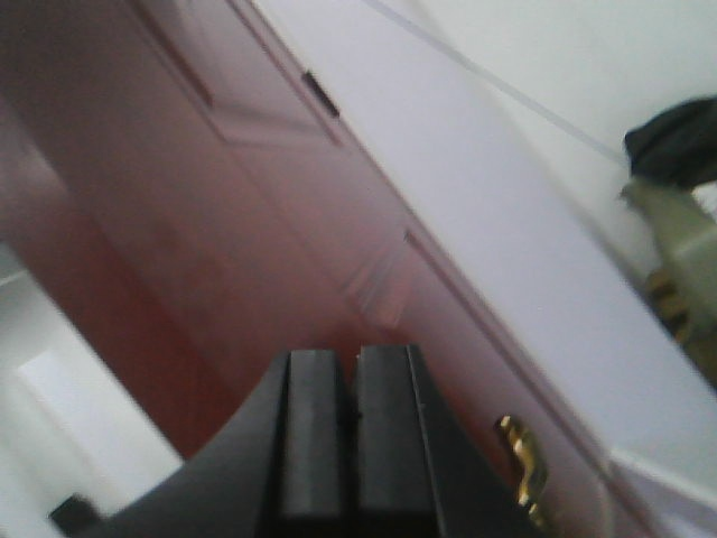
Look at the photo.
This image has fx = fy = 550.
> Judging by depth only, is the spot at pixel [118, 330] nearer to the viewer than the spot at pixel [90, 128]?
Yes.
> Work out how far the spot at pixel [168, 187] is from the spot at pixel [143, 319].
Best guess: 8.4cm.
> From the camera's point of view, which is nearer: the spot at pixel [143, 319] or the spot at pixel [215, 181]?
The spot at pixel [143, 319] is in front.
